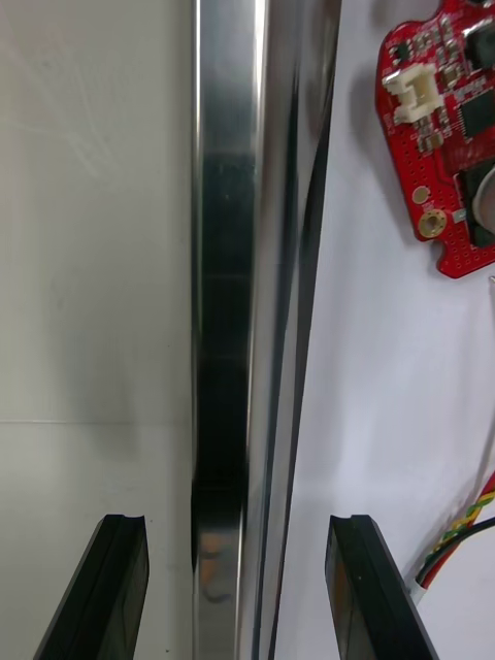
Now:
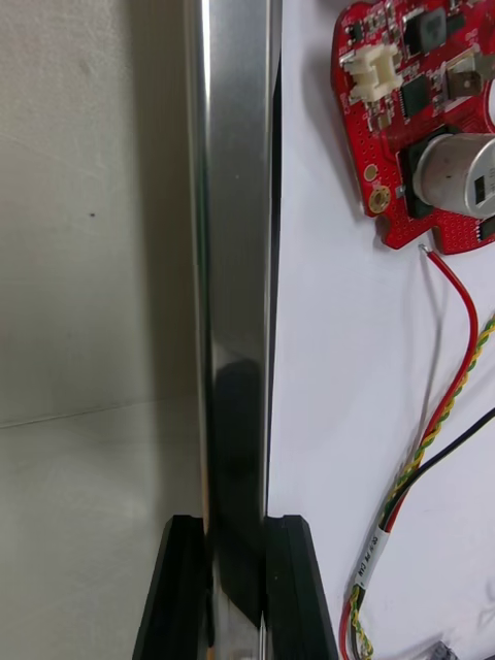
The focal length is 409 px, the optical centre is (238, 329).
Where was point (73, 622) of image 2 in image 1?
out of view
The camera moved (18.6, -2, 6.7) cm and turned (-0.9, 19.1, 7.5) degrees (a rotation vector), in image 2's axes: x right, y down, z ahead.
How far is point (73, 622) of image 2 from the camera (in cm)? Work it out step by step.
Match in image 1: out of view, so can't triangulate
Depth ~ 11.3 cm
